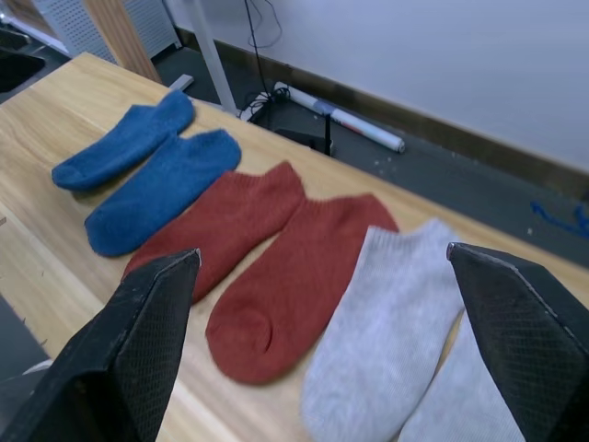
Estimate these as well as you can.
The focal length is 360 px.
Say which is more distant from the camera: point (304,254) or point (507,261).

point (304,254)

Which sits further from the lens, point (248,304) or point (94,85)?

point (94,85)

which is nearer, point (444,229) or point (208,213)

point (444,229)

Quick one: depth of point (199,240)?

31.4 centimeters

